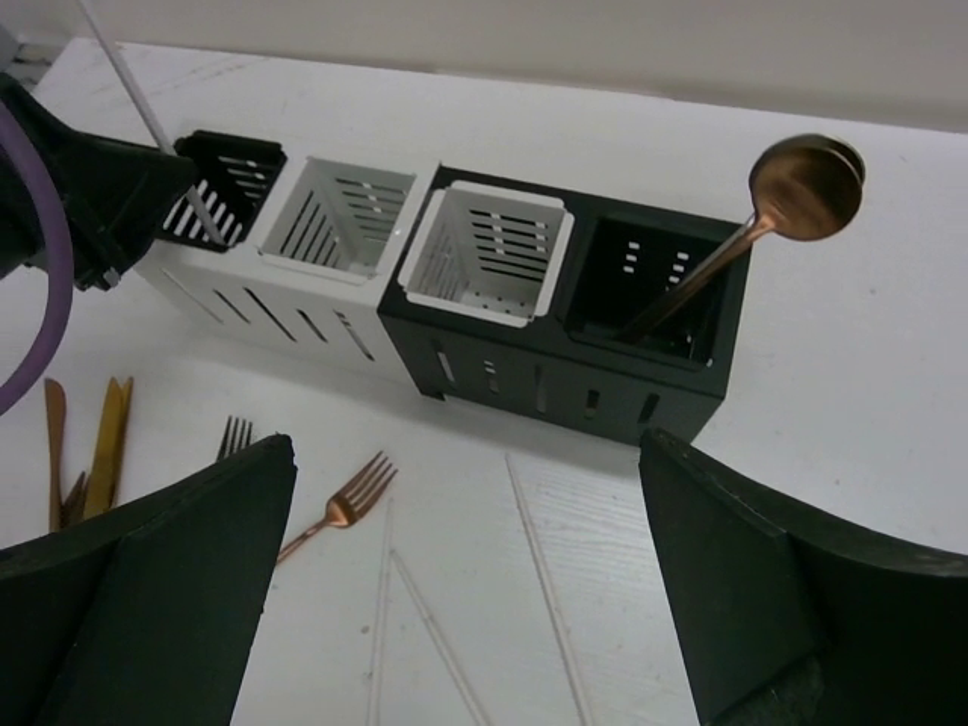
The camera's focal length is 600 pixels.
Would a camera move just long enough to touch the copper fork at pixel <354, 499> be too short to touch the copper spoon at pixel <808, 177>?
[A] no
[B] yes
Answer: A
If the copper fork at pixel <354, 499> and the white stick at pixel <563, 639> were accidentally swapped, on which side of the white stick at pixel <563, 639> would the copper fork at pixel <354, 499> then be, left or right?
[A] left
[B] right
Answer: B
By the rule that equal-sized things look smaller with distance, which of two equal-sized objects at these positions would seem smallest, the copper fork at pixel <354, 499> or the copper spoon at pixel <808, 177>?
[A] the copper fork
[B] the copper spoon
Answer: A
Should a person facing the camera turn left to look at the copper spoon at pixel <808, 177>?
[A] no
[B] yes
Answer: B
For an arm entering from the right edge of the camera's view, which of the copper spoon at pixel <808, 177> or the copper fork at pixel <354, 499> is first in line?
[A] the copper spoon
[B] the copper fork
Answer: A
